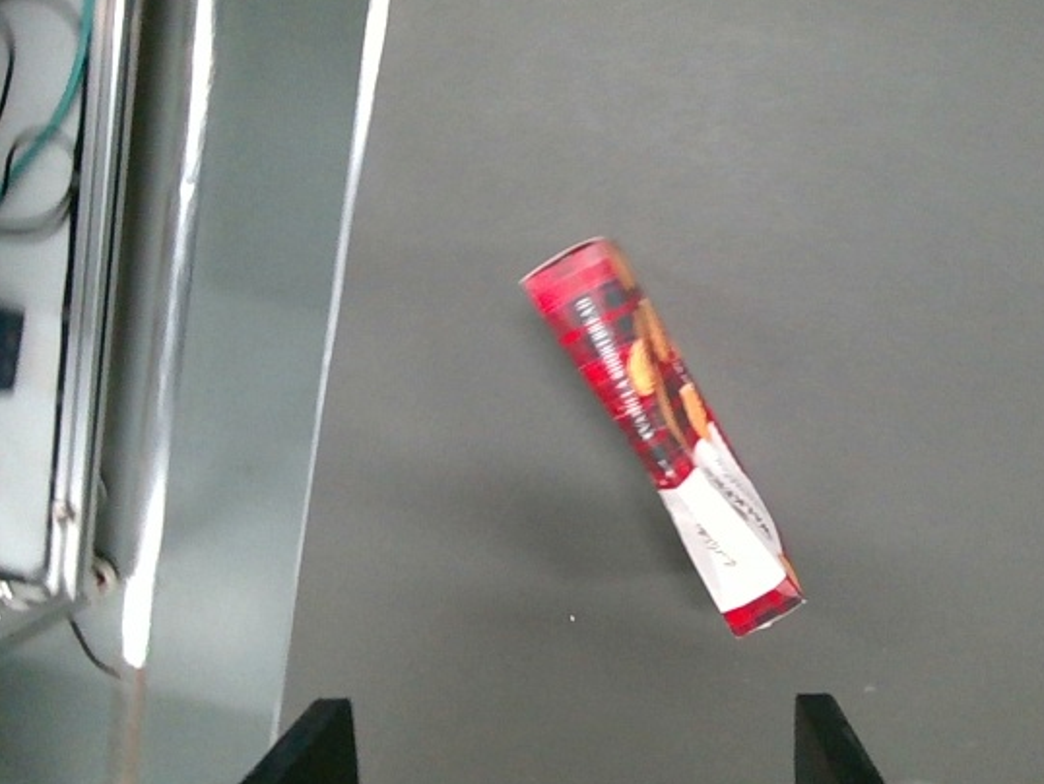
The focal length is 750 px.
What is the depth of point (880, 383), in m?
0.461
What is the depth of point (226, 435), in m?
1.275
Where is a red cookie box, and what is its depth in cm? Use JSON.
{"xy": [658, 439], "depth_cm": 36.1}
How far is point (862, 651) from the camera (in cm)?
50.2
